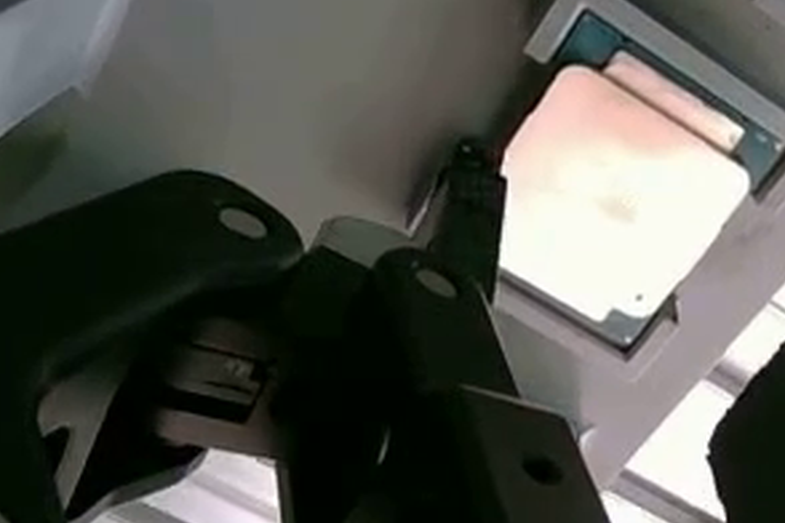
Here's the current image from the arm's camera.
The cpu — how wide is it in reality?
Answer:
1.7 inches wide.
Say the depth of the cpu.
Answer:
8.0 inches, roughly.
